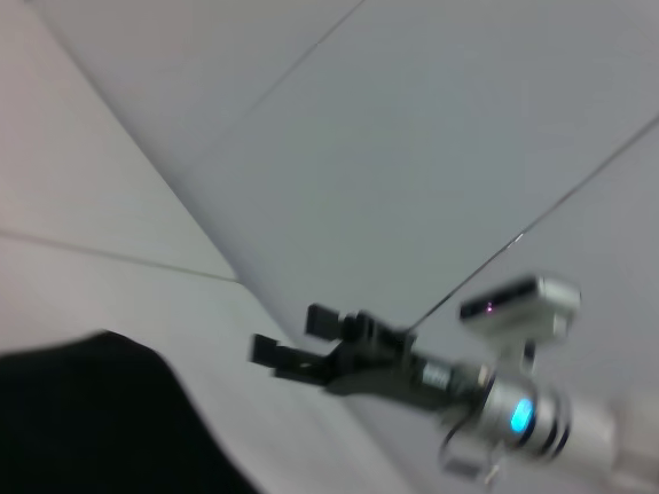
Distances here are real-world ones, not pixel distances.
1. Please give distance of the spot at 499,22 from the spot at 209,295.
That's roughly 18.2 inches.
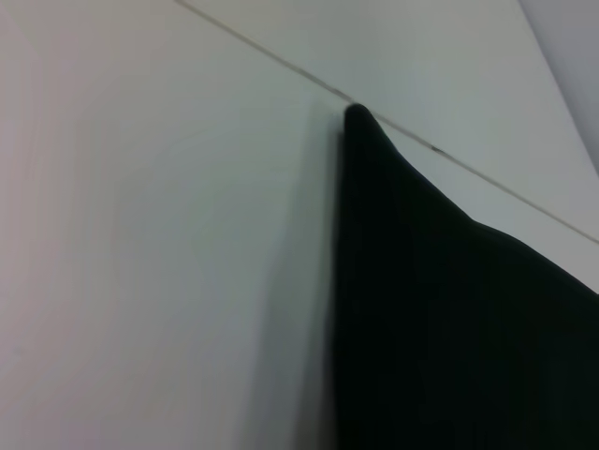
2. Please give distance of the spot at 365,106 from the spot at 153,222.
That's roughly 7.6 inches.
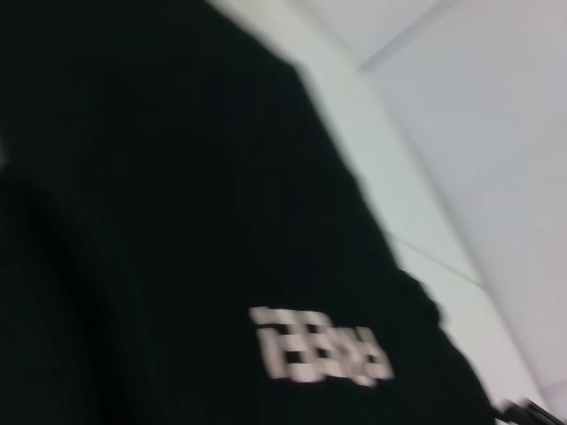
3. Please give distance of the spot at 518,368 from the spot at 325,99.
That's roughly 19.6 inches.
